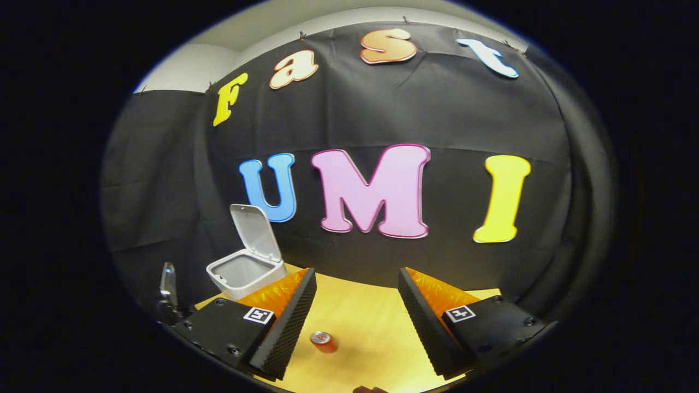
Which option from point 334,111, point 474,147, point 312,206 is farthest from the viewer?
point 312,206

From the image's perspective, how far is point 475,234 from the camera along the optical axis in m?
0.409

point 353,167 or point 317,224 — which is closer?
point 353,167

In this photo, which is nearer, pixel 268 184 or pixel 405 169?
pixel 405 169

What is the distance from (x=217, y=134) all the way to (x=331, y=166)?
726 mm

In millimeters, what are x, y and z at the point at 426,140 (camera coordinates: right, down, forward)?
(195, -178, 399)

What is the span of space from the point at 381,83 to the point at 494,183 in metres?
0.443

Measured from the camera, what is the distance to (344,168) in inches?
19.48

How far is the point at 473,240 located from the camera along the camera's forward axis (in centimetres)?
41.6

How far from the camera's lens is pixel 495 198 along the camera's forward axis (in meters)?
0.365

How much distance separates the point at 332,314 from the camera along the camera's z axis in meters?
0.487

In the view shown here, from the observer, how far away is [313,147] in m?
0.515

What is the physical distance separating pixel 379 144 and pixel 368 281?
0.542 m

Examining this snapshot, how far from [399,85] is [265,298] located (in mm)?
557

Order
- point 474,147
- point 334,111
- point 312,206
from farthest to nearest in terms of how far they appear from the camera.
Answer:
point 312,206 > point 334,111 > point 474,147

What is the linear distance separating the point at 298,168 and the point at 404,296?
532 millimetres

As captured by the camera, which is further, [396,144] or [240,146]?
[240,146]

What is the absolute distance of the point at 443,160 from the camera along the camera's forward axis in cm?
39.8

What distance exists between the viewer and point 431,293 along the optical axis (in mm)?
91

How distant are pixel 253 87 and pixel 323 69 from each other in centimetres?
34.8

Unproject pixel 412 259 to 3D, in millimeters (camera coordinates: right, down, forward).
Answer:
(194, 210, 506)

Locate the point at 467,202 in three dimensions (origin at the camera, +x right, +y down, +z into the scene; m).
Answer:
(0.314, 0.005, 0.399)

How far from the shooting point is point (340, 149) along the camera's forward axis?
0.484m
